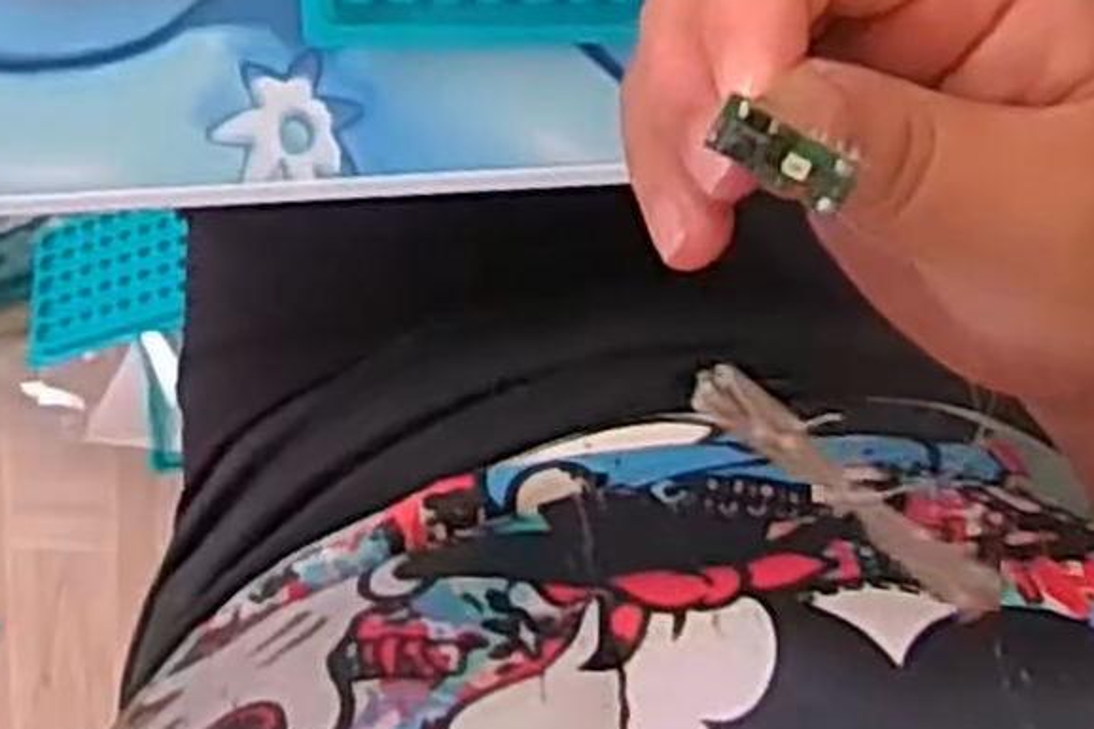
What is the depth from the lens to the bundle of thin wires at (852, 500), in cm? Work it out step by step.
Opposite edges: (699, 377), (995, 608)
Actual size across the view: about 6.4 cm
Size in pixels = sqrt((995 - 699)^2 + (608 - 377)^2) = 375 px
Focal length: about 1470 px
Depth = focal length * actual size / size in pixels = 1470 * 6.4 / 375 = 25.1 cm
